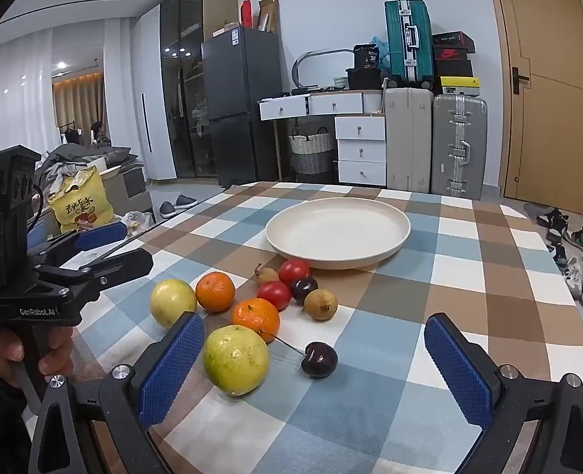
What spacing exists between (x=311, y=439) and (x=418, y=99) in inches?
66.83

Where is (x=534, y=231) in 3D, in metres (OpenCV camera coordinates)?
(0.411, -0.013, 0.314)

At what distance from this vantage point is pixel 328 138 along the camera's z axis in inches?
73.87

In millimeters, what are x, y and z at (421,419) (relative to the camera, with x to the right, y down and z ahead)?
(84, 123, 132)

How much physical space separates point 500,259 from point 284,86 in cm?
246.1

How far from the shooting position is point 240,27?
1653mm

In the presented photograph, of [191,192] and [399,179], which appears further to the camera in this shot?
[191,192]

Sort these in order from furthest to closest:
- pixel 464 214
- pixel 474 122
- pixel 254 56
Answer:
pixel 254 56 > pixel 474 122 > pixel 464 214

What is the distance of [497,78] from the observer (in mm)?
1261

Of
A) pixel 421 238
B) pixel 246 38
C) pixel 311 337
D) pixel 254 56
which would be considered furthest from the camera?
pixel 254 56

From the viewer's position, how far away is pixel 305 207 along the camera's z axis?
0.44m

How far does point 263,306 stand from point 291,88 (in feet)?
8.06

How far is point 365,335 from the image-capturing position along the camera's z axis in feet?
0.70

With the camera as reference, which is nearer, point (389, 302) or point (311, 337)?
point (311, 337)

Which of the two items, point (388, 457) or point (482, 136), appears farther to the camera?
point (482, 136)

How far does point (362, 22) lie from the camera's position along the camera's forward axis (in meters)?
1.58

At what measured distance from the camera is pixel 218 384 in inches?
6.07

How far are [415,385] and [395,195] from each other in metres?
0.42

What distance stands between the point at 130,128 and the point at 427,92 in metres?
3.50

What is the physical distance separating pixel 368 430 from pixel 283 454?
57mm

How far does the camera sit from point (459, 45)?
1114 millimetres

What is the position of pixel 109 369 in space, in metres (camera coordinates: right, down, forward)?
(-0.181, 0.126, 0.192)

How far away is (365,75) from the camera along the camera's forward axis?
1481 mm
